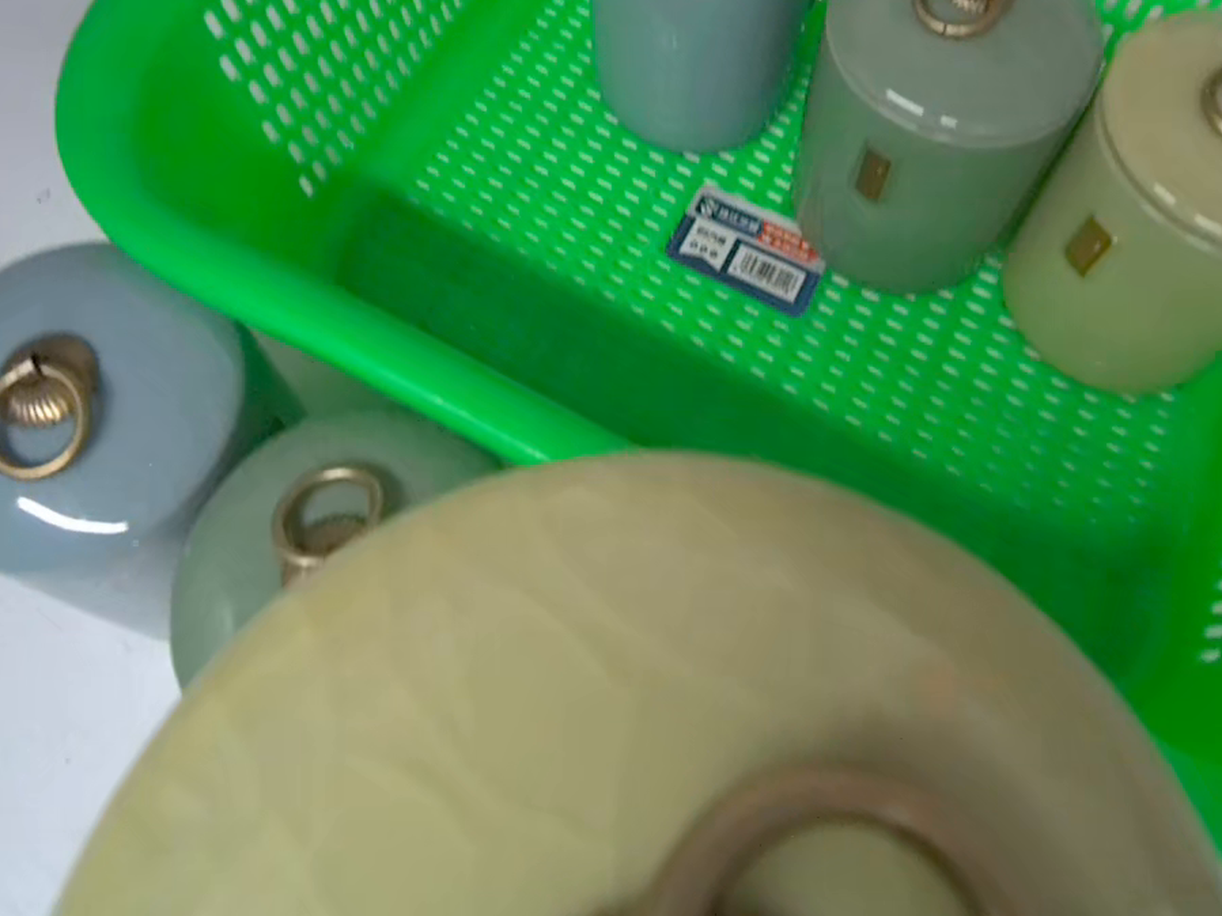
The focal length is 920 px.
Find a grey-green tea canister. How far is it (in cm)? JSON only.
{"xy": [963, 27], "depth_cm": 25.1}
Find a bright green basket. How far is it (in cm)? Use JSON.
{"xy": [345, 147], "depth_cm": 32.1}
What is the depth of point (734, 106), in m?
0.328
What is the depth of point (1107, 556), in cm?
29.0
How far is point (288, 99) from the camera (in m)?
0.293
